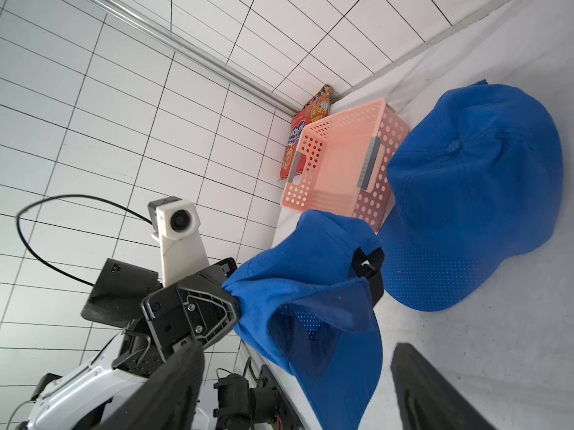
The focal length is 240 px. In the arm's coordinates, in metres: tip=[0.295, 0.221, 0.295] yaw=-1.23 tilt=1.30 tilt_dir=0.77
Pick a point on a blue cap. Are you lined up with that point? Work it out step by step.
Blue cap: pixel (476, 165)
Going straight down, the gripper lands at: (553, 383)
Gap right in the image ≈ 0.045 m (measured in the arm's xy plane; from this camera angle, the point appears left of the landing spot)
Gap up in the image ≈ 0.168 m
Image right, in the arm's axes = (cos(yaw), sin(yaw)) = (cos(-1.23), sin(-1.23)) = (0.334, -0.942)
Image up, in the arm's axes = (-sin(yaw), cos(yaw)) = (0.942, 0.334)
Move = gap right × image right + gap up × image up = 0.045 × (0.334, -0.942) + 0.168 × (0.942, 0.334) = (0.173, 0.014) m
Target = tip + move = (0.295, 0.221) + (0.173, 0.014) = (0.468, 0.235) m
Distance to move = √(0.173² + 0.014²) = 0.174 m
Lined up (within 0.02 m)? 0.174 ≥ 0.02, so no
